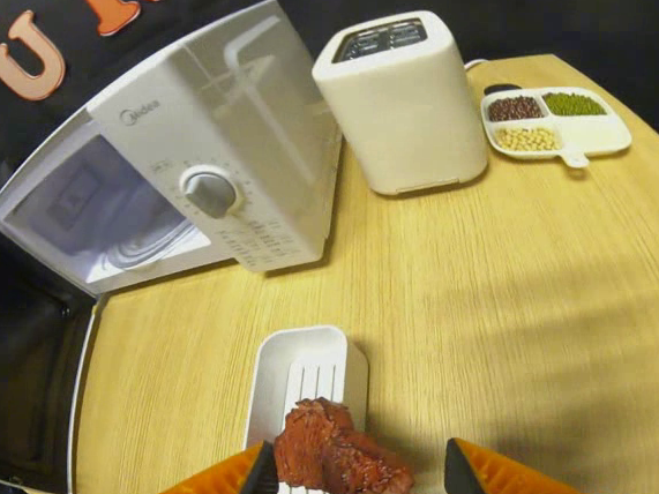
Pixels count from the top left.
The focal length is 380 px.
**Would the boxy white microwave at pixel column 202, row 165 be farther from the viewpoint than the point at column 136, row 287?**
No.

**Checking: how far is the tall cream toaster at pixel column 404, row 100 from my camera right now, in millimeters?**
273 millimeters.

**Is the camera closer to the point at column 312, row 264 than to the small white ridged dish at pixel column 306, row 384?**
No.

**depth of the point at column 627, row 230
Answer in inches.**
9.3 inches.

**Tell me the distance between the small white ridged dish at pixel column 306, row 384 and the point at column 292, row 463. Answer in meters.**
0.092 meters.

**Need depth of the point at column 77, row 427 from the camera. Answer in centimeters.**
36.4 centimeters.

